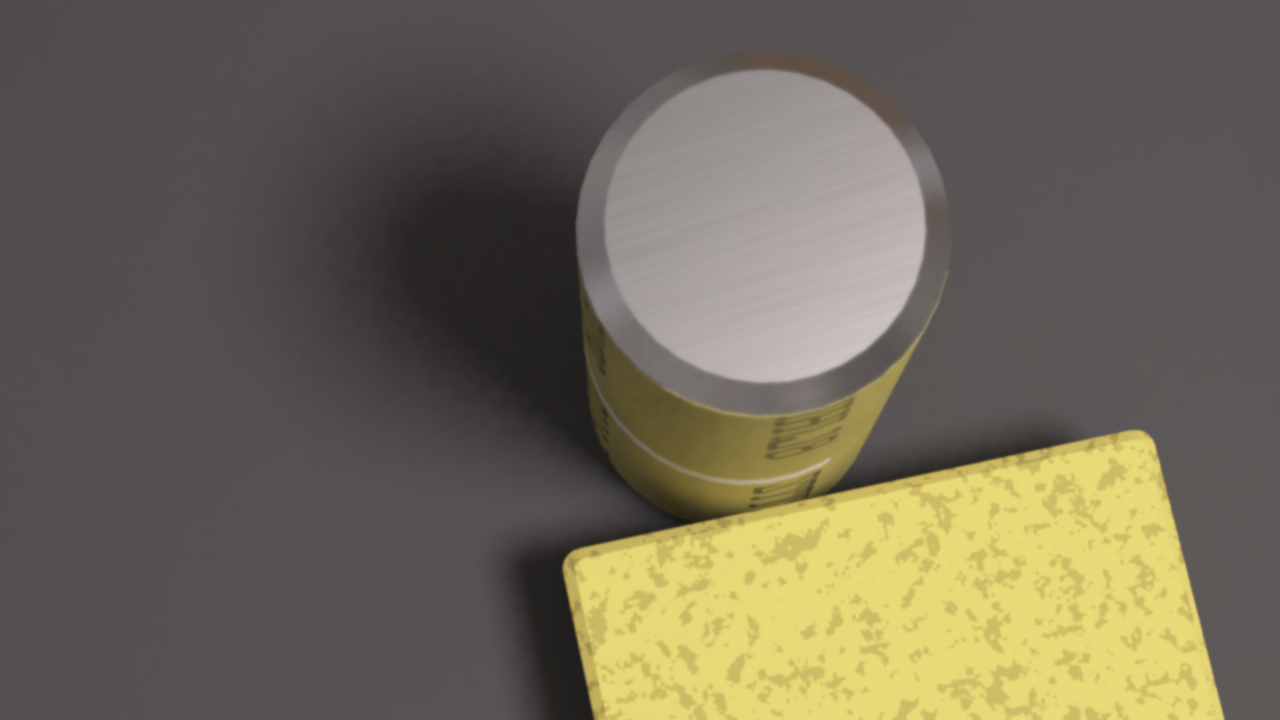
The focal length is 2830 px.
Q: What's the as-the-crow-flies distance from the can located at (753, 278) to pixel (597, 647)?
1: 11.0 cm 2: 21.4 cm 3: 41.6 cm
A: 1
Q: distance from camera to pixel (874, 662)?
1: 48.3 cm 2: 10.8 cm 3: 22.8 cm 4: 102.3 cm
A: 1
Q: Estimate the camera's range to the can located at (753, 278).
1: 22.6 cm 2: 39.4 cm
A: 2
